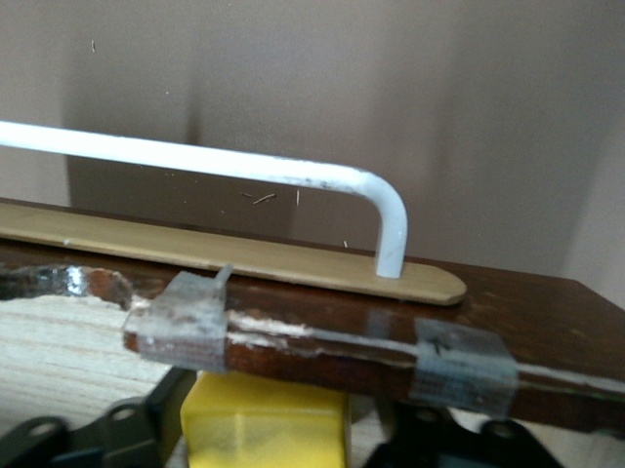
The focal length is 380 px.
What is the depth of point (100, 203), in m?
0.28
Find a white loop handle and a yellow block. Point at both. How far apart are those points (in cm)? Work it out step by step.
White loop handle: at (245, 172), depth ~ 10.9 cm
Yellow block: at (269, 429), depth ~ 11.2 cm
Offset across the image ~ 7.7 cm
Depth offset = 11.2 - 10.9 = 0.3 cm
Distance = sqrt(offset across the image**2 + depth offset**2) = sqrt(7.7**2 + 0.3**2) = 7.7 cm
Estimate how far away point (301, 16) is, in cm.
23.0
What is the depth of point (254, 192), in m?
0.27
